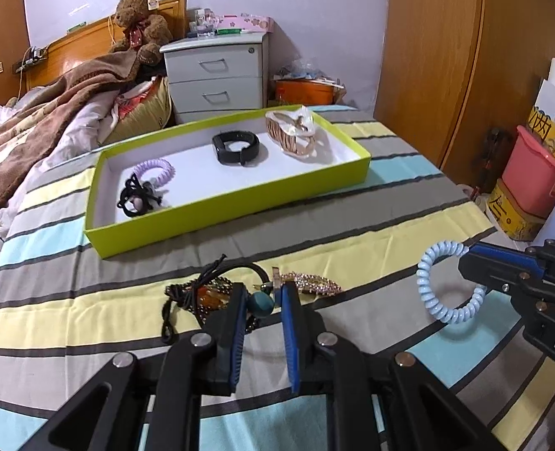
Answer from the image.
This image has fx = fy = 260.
### If you measured from the camera, would point (351,347) or the grey nightstand located at (220,74) be closer? Answer in a sentence.
Out of point (351,347) and the grey nightstand located at (220,74), closest to the camera is point (351,347).

### please estimate depth for the teddy bear located at (140,23)
(in centimetres) Answer in a sentence.
The distance between the lens and the teddy bear located at (140,23) is 77.2 cm.

### Between the lime green tray located at (224,208) and the grey nightstand located at (220,74), what's the distance? (in centimetres) Answer in a sentence.
Taking depth into account, the lime green tray located at (224,208) and the grey nightstand located at (220,74) are 88.3 cm apart.

### How far would I have to move to get from point (79,106) to the sparkly gold hair clip located at (308,283) in a straight line? (in centimetres) Answer in a sentence.
Point (79,106) and the sparkly gold hair clip located at (308,283) are 83.7 cm apart.

### Based on this photo, what's the distance between point (147,377) and the teddy bear located at (140,23)? (in centimetres) Answer in a sentence.
The teddy bear located at (140,23) lies at a distance from point (147,377) of about 133.2 cm.

